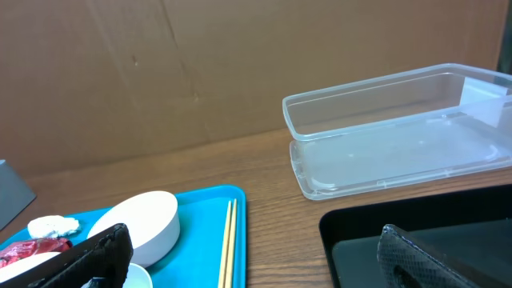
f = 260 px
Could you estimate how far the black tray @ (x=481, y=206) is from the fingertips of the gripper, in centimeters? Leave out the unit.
31.2
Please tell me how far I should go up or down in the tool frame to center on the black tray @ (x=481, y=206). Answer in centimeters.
10.8 down
